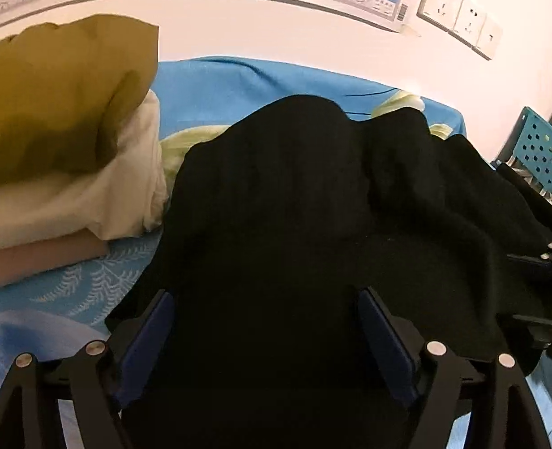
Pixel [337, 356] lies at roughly 99 millimetres from the camera.
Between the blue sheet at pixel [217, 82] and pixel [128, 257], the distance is 231 millimetres.
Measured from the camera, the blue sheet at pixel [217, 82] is 284 millimetres away.
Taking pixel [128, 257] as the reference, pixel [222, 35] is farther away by 111 millimetres.
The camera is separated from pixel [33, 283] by 115 millimetres.
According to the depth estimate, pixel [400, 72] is 363 millimetres from the camera.
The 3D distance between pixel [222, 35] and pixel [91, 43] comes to 175 millimetres.
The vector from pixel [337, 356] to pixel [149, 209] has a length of 127 millimetres.
